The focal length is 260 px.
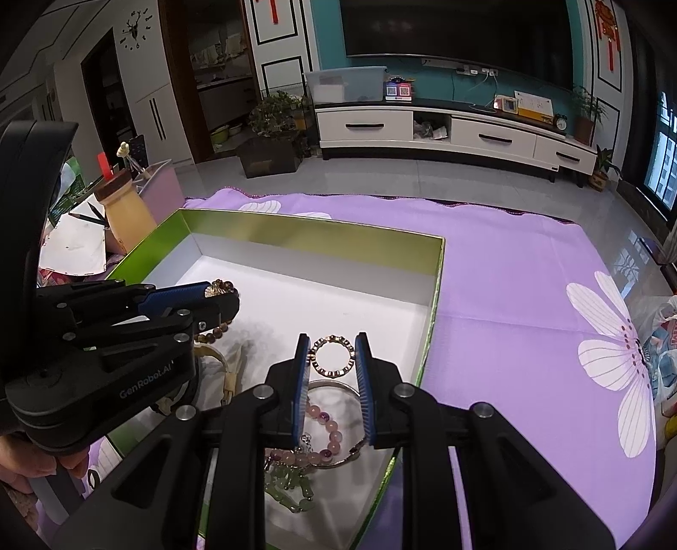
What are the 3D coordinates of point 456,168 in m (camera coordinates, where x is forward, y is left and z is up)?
(1.449, -0.748, 0.675)

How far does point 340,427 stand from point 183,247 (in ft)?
0.84

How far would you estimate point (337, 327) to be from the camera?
21.0 cm

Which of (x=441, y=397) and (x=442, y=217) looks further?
(x=442, y=217)

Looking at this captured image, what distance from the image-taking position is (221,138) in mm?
2609

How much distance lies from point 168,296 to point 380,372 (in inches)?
5.15

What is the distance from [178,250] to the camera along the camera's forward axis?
0.26 meters

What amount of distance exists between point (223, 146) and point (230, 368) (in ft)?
9.88

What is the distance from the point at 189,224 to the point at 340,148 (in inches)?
61.56

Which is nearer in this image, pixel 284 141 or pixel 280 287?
pixel 280 287

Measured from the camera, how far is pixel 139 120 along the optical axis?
185.2cm

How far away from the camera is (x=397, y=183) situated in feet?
4.42

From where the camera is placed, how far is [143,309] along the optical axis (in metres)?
0.12

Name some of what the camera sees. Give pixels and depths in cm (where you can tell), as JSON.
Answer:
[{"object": "gold ring bracelet", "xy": [330, 355]}, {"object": "green bead bracelet", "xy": [291, 492]}, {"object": "silver bangle", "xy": [335, 384]}, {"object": "purple flowered cloth", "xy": [529, 322], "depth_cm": 18.7}, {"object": "pink bead bracelet", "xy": [325, 441]}]

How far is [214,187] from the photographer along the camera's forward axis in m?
1.63

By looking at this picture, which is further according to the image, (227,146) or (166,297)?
(227,146)

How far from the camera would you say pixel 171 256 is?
10.05 inches

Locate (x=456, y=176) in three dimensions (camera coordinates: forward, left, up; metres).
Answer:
(1.375, -0.703, 0.588)
